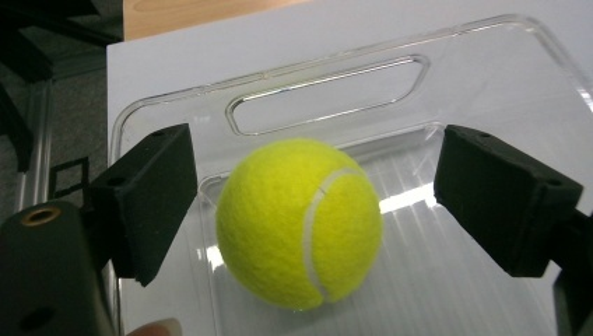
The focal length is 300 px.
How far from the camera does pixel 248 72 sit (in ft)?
0.68

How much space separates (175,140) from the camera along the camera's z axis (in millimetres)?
89

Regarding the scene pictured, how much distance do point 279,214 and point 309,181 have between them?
0.57 inches

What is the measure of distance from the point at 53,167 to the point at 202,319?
1.10 meters

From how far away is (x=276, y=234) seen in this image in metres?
0.10

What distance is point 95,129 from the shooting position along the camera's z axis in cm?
101.7

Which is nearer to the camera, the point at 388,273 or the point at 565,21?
the point at 388,273

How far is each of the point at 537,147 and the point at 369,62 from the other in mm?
124

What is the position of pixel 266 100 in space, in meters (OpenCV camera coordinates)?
(-0.019, -0.044, 0.195)

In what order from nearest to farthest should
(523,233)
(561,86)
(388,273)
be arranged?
(523,233) → (388,273) → (561,86)

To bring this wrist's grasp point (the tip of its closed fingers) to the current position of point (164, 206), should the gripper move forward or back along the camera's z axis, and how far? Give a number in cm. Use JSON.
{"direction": "back", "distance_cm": 2.6}

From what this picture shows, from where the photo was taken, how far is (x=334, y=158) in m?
0.11

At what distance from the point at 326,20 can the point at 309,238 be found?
0.607ft

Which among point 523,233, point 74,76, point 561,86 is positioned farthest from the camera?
point 74,76

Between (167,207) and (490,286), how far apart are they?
0.15 m

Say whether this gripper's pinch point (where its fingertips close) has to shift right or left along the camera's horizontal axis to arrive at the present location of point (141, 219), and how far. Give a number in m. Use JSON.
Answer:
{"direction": "left", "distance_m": 0.042}

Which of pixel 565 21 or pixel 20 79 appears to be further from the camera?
pixel 20 79

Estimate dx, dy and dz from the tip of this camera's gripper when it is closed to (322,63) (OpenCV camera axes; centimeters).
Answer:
(0.5, -3.6, 0.9)

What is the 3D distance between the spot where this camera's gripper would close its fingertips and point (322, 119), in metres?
0.08

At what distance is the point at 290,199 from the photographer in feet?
0.32

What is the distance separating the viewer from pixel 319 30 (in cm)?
22.0

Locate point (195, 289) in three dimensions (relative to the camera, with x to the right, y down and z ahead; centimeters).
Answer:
(-5.1, 6.1, 15.2)

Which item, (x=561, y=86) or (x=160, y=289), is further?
(x=561, y=86)

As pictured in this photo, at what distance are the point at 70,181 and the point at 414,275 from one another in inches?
43.37

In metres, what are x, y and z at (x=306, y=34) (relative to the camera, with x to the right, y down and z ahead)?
(0.008, -0.097, 0.219)

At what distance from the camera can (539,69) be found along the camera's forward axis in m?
0.19

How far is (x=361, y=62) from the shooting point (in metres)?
0.12
